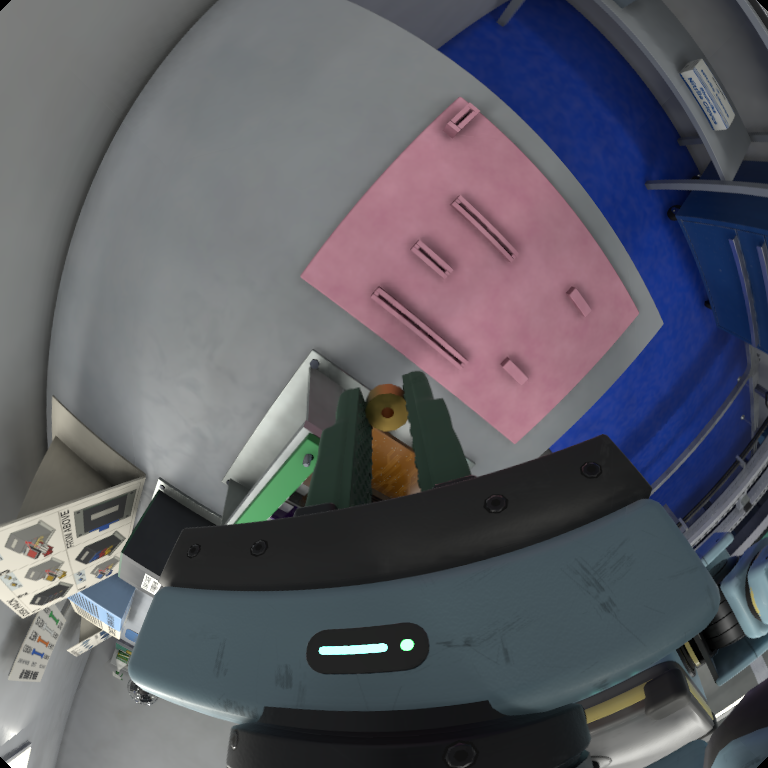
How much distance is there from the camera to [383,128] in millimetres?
194

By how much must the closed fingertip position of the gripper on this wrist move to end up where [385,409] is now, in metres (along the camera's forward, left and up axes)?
(-0.003, 0.000, -0.005)

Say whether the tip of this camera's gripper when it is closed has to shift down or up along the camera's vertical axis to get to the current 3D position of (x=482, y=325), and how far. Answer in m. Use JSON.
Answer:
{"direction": "up", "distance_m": 0.057}

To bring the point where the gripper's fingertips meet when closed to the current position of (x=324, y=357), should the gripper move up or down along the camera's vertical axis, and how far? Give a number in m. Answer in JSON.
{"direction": "up", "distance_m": 0.030}

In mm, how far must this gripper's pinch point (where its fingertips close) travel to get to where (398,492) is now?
219

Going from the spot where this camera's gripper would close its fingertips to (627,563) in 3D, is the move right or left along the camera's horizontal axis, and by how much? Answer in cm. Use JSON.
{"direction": "right", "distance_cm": 3.6}

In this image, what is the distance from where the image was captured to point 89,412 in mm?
298

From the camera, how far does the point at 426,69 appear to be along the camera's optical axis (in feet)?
0.55

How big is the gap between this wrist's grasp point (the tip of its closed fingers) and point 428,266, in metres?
0.14

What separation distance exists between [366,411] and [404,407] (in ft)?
0.06

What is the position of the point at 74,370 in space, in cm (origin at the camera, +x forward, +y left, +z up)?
(27.1, 38.7, 1.7)

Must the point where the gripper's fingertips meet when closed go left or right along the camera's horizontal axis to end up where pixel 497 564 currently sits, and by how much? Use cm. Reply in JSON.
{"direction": "right", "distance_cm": 1.7}

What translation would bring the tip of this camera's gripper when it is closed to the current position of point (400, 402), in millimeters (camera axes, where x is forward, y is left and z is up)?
(-13, -6, -1)

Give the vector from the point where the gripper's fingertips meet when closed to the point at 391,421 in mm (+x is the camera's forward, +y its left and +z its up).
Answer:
(-9, -2, -10)

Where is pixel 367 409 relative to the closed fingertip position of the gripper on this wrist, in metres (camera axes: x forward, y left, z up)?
(-0.012, 0.008, -0.004)

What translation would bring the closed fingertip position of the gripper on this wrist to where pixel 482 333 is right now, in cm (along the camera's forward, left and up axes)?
(11.4, -8.4, 5.0)

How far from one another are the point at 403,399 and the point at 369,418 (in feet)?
0.06

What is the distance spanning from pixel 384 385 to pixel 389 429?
0.02 meters

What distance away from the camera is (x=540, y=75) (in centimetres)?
67.4

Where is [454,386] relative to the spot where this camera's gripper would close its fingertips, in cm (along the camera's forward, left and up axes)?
(13.6, -6.3, 0.5)
